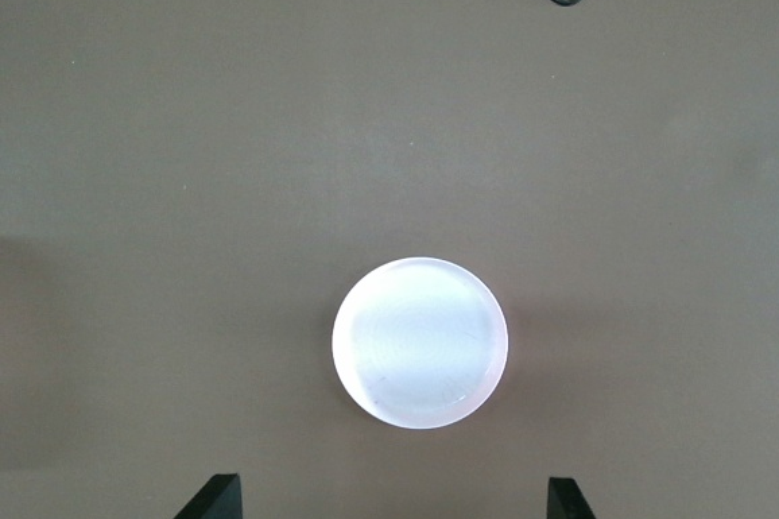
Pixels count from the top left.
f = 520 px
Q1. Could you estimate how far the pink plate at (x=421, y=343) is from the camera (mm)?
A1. Approximately 558 millimetres

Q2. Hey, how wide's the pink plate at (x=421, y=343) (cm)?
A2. Approximately 19 centimetres

